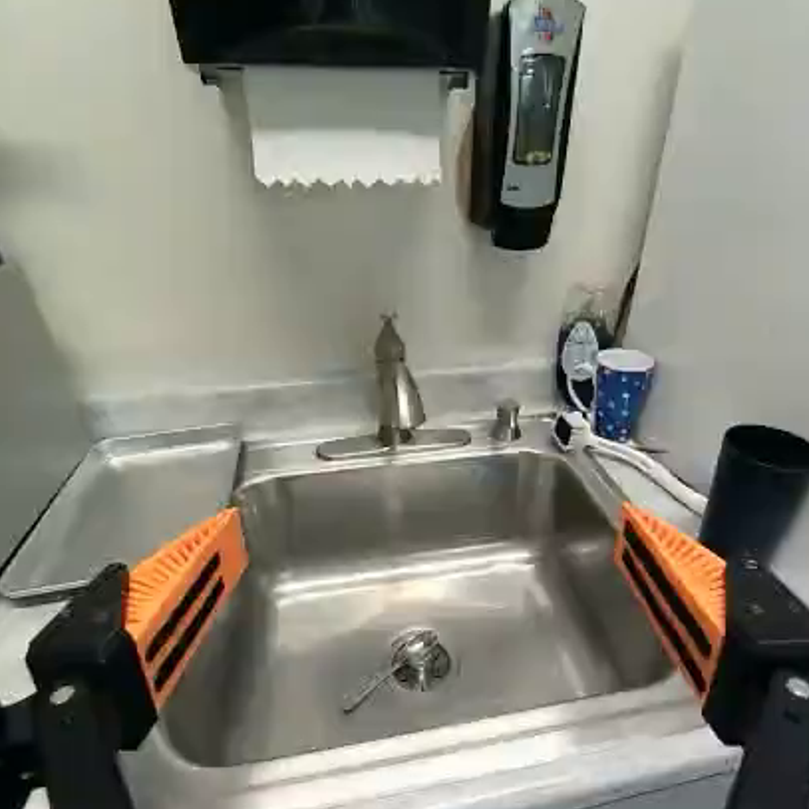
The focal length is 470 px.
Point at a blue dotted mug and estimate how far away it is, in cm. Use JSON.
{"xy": [621, 374], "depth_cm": 73.5}
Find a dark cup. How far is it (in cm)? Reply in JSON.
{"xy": [768, 468], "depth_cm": 47.1}
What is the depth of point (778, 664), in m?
0.109
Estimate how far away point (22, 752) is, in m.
0.101
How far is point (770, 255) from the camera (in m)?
0.532
